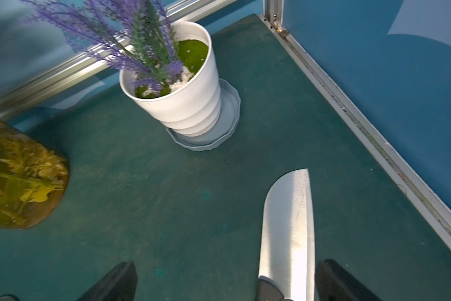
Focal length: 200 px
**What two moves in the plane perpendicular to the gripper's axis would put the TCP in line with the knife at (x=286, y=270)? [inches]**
It's 3.2 in to the right and 5.0 in down.

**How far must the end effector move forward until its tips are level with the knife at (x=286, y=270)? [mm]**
About 104 mm, forward only.

